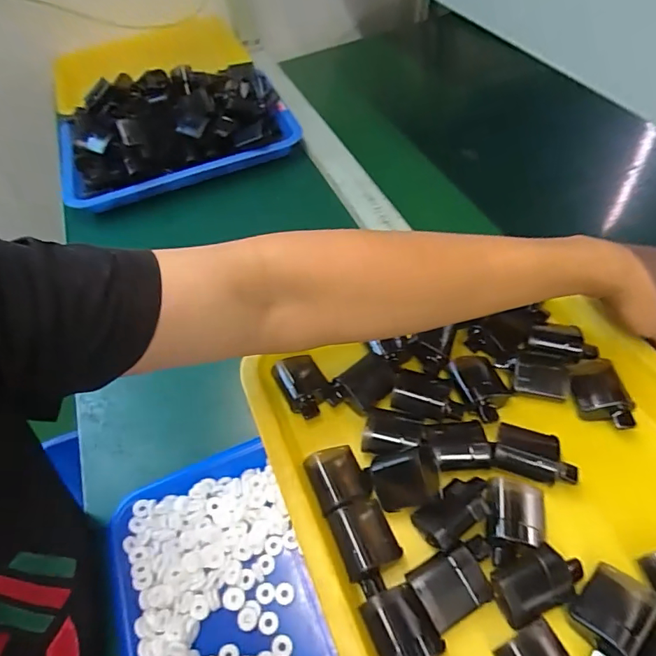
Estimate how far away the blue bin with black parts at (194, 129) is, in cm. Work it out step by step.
Opposite edges: (61, 189), (295, 118)
True size ~ 35.1 cm
Size in pixels = sqrt((295 - 61)**2 + (189 - 118)**2) = 245 px
Focal length ~ 480 px
Depth = focal length * true size / size in pixels = 480 * 35.1 / 245 = 68.8 cm
